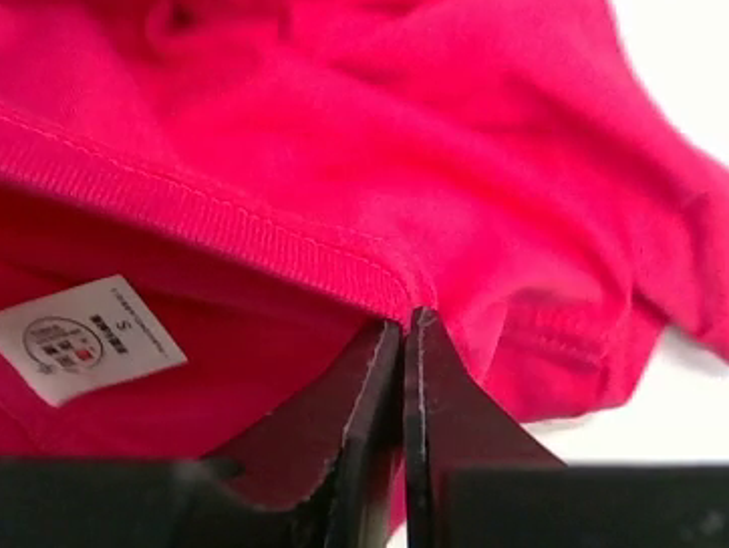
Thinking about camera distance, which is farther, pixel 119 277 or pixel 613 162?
pixel 613 162

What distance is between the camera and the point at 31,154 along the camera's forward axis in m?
0.124

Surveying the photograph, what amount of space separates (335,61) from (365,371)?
113mm

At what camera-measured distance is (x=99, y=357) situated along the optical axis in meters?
0.178

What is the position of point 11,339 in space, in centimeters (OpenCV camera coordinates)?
(-7.5, 1.4, 17.7)

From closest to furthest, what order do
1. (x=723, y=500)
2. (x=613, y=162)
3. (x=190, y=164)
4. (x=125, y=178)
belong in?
(x=723, y=500)
(x=125, y=178)
(x=190, y=164)
(x=613, y=162)

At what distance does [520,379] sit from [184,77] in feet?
0.420

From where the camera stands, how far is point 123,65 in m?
0.188

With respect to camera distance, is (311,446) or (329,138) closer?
(311,446)

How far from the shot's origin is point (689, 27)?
25.8 centimetres

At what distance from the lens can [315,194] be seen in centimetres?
20.0

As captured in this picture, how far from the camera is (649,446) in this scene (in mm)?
261

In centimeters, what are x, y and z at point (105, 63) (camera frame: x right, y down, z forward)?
(-5.9, -4.8, 18.3)

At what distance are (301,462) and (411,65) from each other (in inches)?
5.67

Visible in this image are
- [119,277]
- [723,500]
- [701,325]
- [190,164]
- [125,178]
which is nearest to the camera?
[723,500]

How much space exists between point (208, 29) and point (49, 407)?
3.76 inches

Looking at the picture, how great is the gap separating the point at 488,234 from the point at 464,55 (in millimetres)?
48

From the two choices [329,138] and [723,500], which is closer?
[723,500]

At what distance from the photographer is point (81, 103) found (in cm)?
17.8

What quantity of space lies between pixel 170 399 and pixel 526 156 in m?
0.115

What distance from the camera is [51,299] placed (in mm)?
172

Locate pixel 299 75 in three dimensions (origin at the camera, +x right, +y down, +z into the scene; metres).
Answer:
(-0.016, -0.049, 0.197)

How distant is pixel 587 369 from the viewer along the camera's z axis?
236 millimetres
